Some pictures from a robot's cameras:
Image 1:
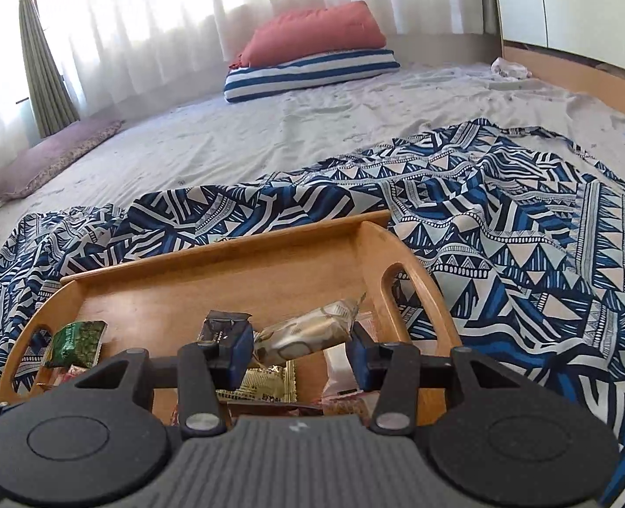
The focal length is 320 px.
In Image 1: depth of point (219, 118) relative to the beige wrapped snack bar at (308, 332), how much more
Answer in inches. 30.4
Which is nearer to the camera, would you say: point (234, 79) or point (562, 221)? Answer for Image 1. point (562, 221)
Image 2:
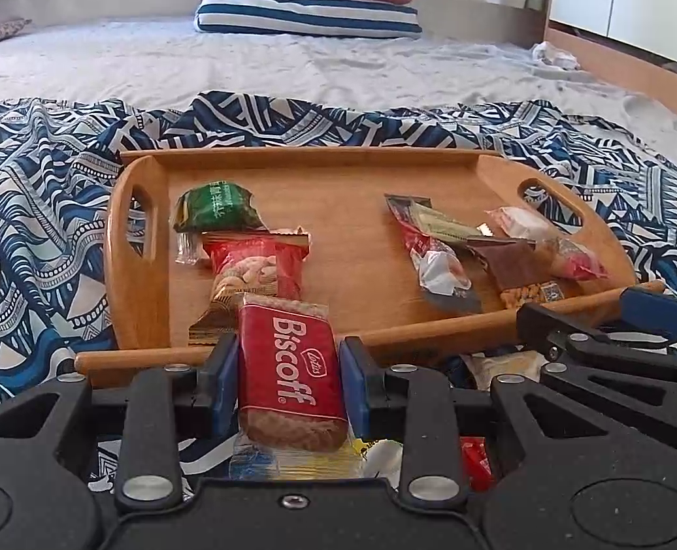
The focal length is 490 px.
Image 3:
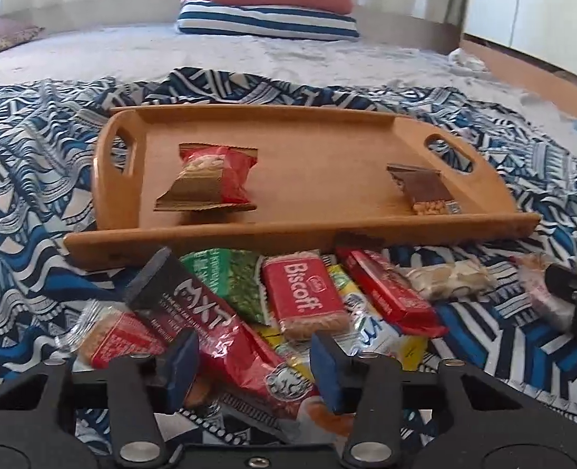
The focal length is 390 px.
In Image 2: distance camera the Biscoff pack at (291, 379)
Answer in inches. 5.4
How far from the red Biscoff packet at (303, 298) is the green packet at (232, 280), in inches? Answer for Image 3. 1.4
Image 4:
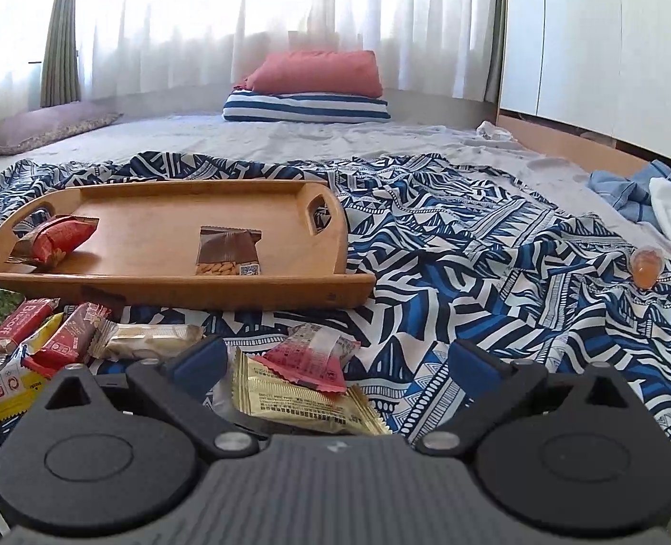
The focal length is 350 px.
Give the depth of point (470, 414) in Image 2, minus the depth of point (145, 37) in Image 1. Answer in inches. -42.0
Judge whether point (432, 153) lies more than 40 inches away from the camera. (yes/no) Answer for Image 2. No
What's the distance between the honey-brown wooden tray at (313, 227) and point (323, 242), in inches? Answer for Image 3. 0.5
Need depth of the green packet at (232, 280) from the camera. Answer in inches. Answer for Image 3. 7.7
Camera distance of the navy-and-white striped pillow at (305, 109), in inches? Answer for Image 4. 48.2
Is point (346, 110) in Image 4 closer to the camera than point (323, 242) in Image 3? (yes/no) No
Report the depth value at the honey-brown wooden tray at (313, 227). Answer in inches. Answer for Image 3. 9.6
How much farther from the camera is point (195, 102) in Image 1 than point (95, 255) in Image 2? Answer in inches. 41.5
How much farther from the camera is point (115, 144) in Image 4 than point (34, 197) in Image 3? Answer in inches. 23.4
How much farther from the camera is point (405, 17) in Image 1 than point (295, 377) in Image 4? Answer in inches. 39.5
